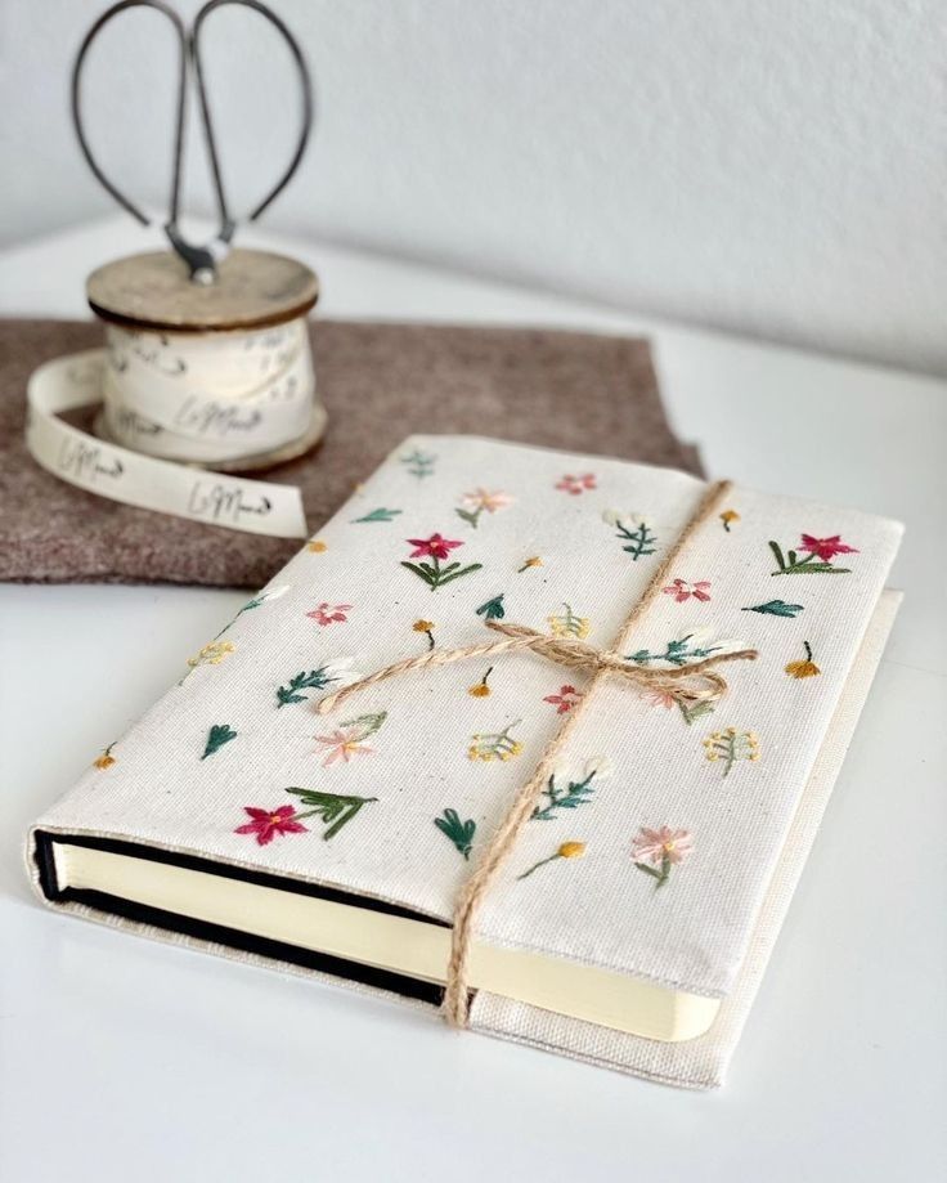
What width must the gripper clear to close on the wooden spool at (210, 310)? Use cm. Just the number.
6.9
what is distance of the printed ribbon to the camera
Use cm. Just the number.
73.4
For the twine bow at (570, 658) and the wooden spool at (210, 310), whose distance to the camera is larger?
wooden spool
